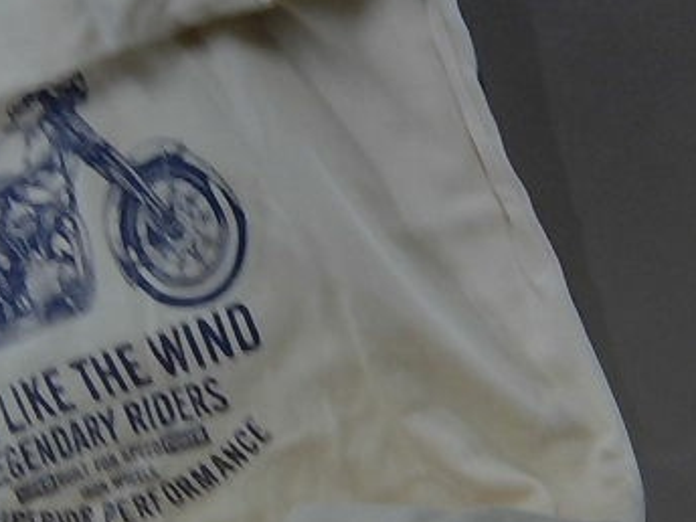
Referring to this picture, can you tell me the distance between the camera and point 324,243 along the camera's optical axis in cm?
30.0

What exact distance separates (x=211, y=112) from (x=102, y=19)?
48mm

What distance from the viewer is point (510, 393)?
0.955 ft

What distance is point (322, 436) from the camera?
315 mm

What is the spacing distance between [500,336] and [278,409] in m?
0.082

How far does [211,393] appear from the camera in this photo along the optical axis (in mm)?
326

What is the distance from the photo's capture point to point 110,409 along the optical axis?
0.340 meters

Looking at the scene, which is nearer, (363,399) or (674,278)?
(674,278)

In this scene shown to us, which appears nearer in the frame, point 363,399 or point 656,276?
point 656,276

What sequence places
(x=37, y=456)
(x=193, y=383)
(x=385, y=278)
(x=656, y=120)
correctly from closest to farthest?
(x=656, y=120) < (x=385, y=278) < (x=193, y=383) < (x=37, y=456)

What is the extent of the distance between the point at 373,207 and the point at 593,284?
0.233ft

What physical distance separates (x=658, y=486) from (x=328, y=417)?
10.6 centimetres

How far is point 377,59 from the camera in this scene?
0.921 feet

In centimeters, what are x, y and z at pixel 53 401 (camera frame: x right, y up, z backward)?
(-10.8, -5.2, -34.7)

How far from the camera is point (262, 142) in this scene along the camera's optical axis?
0.299 metres

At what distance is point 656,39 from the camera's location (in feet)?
0.842

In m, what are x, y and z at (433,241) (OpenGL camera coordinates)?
(0.027, 0.006, -0.289)

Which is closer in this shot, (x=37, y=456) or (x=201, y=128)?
(x=201, y=128)

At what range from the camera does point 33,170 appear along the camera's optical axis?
0.327 metres

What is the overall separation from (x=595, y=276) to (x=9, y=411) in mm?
221

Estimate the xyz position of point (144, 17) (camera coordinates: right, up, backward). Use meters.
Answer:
(-0.065, 0.079, -0.301)

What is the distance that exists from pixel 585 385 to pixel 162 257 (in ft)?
0.475

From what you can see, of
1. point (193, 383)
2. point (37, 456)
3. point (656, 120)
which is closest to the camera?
point (656, 120)
